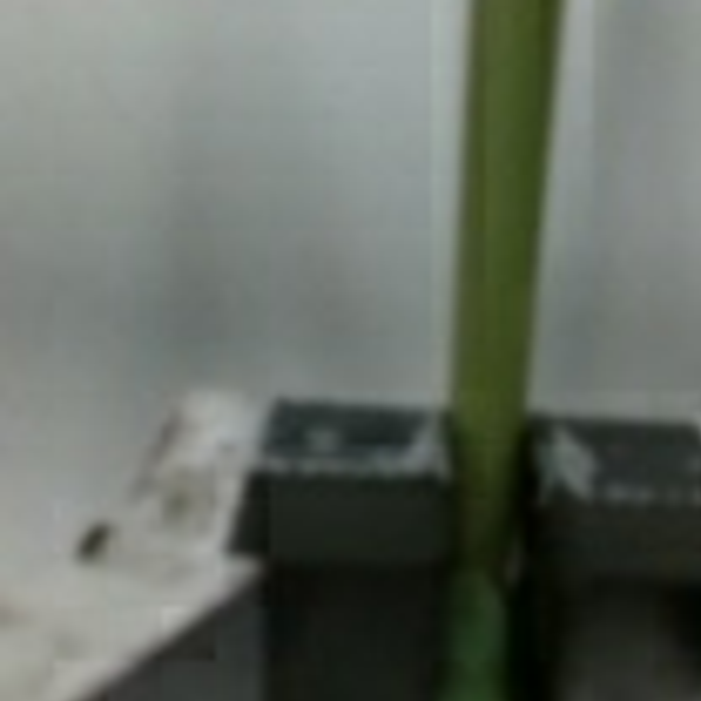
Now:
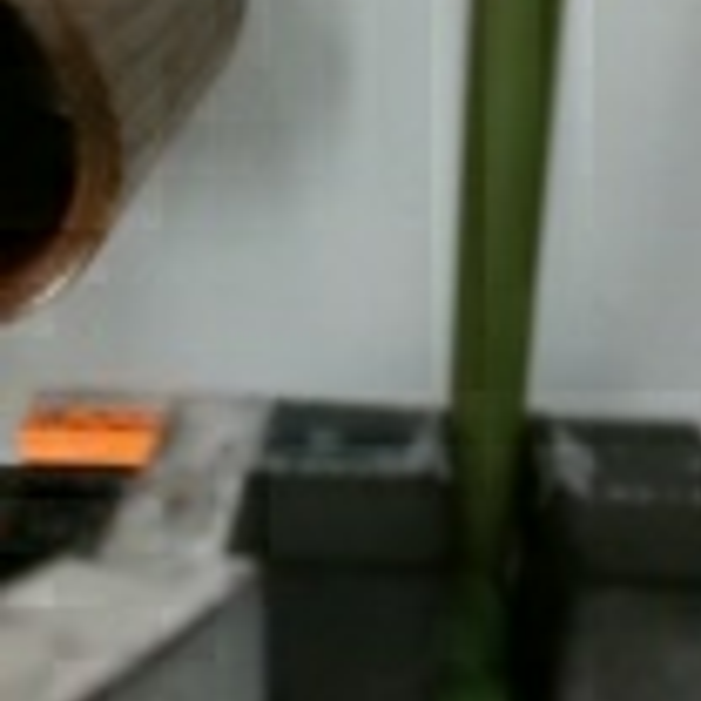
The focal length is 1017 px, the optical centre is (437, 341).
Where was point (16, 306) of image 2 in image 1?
out of view
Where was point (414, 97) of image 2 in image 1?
out of view
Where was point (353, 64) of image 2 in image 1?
out of view
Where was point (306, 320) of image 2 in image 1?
out of view
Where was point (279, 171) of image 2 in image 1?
out of view
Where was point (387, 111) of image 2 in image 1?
out of view
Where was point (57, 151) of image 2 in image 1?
out of view
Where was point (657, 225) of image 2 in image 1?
out of view
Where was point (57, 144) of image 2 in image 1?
out of view
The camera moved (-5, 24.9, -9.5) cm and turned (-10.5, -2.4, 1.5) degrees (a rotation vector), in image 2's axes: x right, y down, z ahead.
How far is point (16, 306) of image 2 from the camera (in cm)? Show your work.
Match in image 1: out of view, so can't triangulate
Estimated depth ≈ 20.8 cm
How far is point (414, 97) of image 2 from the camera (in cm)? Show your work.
Match in image 1: out of view, so can't triangulate
Estimated depth ≈ 33.8 cm
